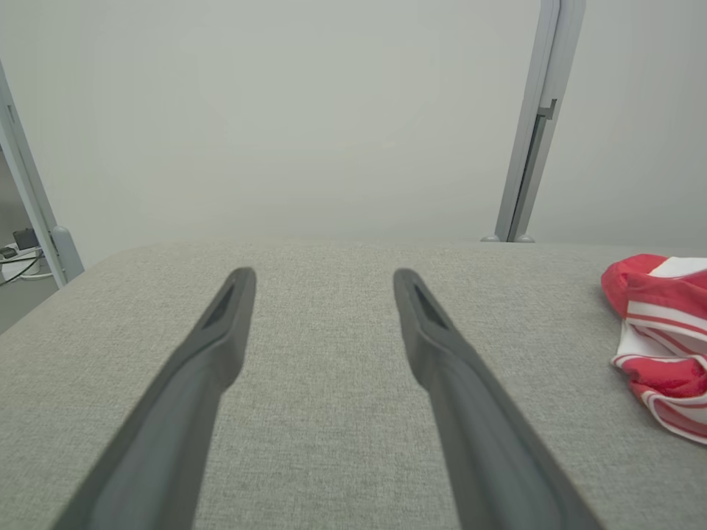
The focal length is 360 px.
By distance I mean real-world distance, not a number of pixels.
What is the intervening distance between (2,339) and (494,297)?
0.452m

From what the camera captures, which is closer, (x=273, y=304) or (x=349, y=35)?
(x=273, y=304)

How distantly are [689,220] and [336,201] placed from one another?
692 millimetres

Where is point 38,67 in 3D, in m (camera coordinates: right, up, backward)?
(-0.583, 0.367, -0.607)

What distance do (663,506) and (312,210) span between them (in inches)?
25.32

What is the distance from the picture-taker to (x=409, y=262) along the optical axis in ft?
1.296

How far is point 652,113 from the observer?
0.619 m

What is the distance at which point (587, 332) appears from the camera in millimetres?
289

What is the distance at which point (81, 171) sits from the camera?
0.710 metres

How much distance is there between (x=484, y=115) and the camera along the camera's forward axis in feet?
2.070

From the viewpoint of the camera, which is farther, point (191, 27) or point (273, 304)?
point (191, 27)

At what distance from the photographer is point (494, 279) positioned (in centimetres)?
36.3

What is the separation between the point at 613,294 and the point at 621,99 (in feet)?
1.638

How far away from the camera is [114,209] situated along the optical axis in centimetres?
75.1

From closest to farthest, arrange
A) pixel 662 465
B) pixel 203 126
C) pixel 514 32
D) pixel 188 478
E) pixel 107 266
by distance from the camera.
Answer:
pixel 188 478, pixel 662 465, pixel 107 266, pixel 514 32, pixel 203 126

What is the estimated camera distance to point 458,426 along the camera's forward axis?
65 mm

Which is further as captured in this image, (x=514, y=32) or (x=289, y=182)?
(x=289, y=182)

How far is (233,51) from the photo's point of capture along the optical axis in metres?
0.592

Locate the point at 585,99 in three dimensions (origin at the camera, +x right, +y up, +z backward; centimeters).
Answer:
(39.5, 28.3, -61.4)

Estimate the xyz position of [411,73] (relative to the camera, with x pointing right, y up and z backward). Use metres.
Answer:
(0.098, 0.324, -0.602)

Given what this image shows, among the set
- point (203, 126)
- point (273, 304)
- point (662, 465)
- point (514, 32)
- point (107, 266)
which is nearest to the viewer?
point (662, 465)

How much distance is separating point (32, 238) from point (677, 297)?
1.530 metres

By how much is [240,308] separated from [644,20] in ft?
2.544
